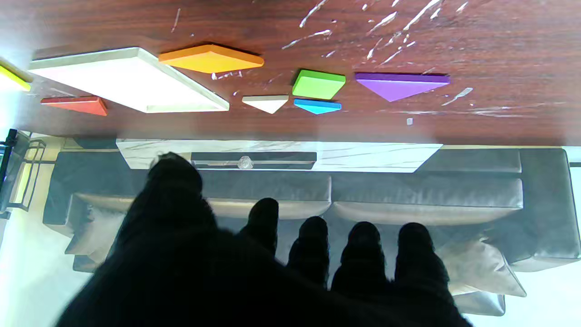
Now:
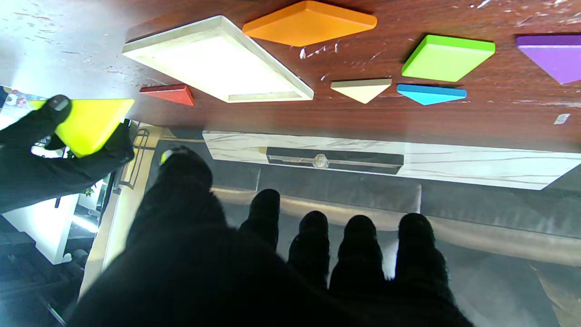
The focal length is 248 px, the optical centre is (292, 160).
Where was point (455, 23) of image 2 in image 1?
[317, 64]
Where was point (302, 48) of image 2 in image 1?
[213, 73]
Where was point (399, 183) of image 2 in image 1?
[313, 177]
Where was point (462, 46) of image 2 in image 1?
[325, 78]
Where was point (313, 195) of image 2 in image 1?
[240, 195]
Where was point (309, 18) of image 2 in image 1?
[213, 57]
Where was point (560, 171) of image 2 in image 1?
[424, 157]
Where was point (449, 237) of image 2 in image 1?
[353, 216]
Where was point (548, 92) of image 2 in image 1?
[391, 105]
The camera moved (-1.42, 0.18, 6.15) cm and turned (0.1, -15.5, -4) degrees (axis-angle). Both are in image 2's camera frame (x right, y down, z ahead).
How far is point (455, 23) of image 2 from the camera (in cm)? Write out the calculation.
In image 1: (317, 64)
Lens distortion: small
With the camera's turn undone = (317, 64) rotated by (-0.1, 15.5, 4) degrees = (396, 62)
Shift in x = 396 - 455 = -59 px
Pixels from centre = 396 - 292 = 104 px
Depth = (focal length · move right - pixels from centre · move ahead) / shift = (248 · (-1.42) - 104 · 6.15) / (-59) = (-352.16 - 639.6) / (-59) = -991.76 / (-59) = 16.8 cm
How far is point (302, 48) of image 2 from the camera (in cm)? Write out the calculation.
In image 1: (213, 73)
Lens distortion: small
With the camera's turn undone = (213, 73) rotated by (-0.1, 15.5, 4) degrees = (288, 74)
Shift in y = 74 - 48 = 26 px
Pixels from centre = 74 - 160 = -86 px
Depth = (focal length · move down - pixels from centre · move ahead) / shift = (248 · 0.18 - (-86) · 6.15) / 26 = (44.64 - (-528.9)) / 26 = 573.54 / 26 = 22.1 cm
